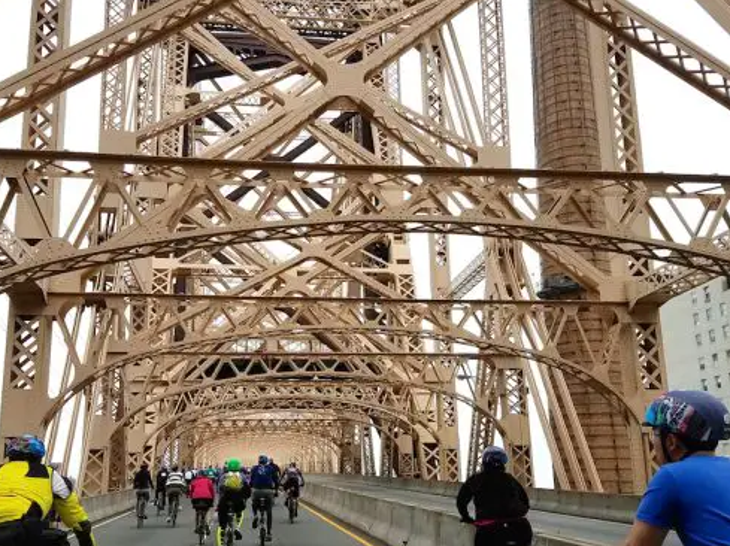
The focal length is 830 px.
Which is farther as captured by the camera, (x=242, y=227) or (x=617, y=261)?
(x=617, y=261)

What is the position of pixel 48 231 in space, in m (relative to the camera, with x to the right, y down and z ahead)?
(-6.05, -0.78, 15.81)

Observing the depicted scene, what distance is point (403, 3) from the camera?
2652 centimetres

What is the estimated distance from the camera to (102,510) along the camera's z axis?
28.2 meters

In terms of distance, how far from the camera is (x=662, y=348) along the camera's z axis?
24.0 m

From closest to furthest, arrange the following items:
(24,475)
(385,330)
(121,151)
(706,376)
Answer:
1. (24,475)
2. (121,151)
3. (385,330)
4. (706,376)

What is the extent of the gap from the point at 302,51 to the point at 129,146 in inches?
165

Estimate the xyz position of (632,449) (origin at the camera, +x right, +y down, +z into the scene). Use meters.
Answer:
(7.38, 4.90, 23.15)

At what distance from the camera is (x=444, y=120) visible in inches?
1017

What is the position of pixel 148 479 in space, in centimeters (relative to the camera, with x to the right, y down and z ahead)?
(-678, 647, 2571)

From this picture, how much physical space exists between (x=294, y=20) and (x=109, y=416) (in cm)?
1647

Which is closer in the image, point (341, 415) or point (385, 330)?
point (385, 330)

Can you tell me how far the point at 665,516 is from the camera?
2652mm

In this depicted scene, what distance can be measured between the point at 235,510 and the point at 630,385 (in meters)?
13.2

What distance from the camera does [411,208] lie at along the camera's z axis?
592 inches

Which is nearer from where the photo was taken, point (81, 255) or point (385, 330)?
point (81, 255)

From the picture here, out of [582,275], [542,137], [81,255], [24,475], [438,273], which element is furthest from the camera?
[542,137]

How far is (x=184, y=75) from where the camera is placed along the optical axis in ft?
112

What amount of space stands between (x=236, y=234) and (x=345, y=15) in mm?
18870

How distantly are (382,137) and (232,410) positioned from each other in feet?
112

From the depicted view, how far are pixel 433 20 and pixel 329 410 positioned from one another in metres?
52.6

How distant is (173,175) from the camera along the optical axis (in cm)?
1488

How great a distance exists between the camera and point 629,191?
1622cm
